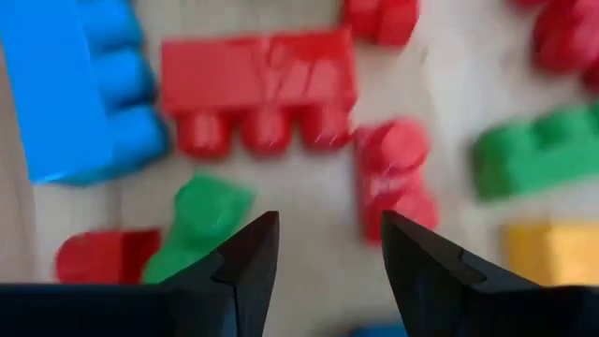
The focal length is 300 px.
If you cut the picture in two and binned the half with the blue block at <81, 79>, which half, left or right, did you bin?
left
Which way should a virtual pan shift the view, right or left, so that the blue block at <81, 79> drifts toward the edge?
right
To move the small red block at <391, 143> to the centre of the picture, should it be slid right or left?
left
